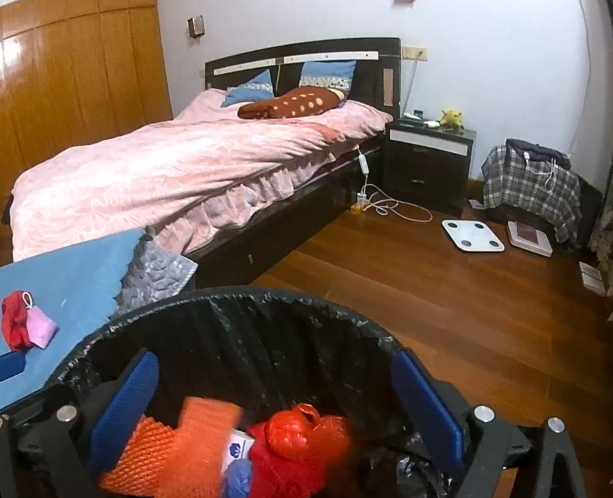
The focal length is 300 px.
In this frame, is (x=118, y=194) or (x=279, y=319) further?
(x=118, y=194)

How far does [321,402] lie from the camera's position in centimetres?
27.7

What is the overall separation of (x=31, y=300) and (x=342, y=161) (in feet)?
4.567

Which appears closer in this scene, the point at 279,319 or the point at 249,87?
the point at 279,319

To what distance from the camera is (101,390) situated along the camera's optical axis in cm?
6.9

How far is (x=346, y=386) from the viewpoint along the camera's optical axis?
25.2 cm

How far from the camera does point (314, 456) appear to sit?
23.0cm

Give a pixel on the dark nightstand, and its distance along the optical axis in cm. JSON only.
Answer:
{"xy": [430, 163], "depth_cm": 149.7}

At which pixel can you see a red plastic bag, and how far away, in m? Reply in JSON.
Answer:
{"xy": [299, 444], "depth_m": 0.236}

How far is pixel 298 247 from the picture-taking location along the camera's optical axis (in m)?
1.325

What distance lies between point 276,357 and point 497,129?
73.64 inches

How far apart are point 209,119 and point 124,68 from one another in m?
1.839

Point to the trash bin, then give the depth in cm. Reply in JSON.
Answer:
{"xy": [236, 303], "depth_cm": 29.5}

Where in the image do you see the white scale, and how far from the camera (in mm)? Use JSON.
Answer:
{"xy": [473, 236], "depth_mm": 1355}

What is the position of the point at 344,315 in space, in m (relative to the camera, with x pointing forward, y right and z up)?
(0.261, 0.035, -0.060)

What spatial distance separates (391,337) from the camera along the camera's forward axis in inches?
9.08

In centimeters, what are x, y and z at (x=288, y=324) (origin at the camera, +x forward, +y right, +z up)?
(28.9, -1.8, -7.5)

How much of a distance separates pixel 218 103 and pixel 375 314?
6.698 ft

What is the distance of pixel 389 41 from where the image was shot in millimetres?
1541

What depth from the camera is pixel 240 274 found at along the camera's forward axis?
105.8 cm

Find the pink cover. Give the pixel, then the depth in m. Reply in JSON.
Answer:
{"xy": [188, 168], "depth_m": 0.834}

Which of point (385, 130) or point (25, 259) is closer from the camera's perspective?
point (25, 259)
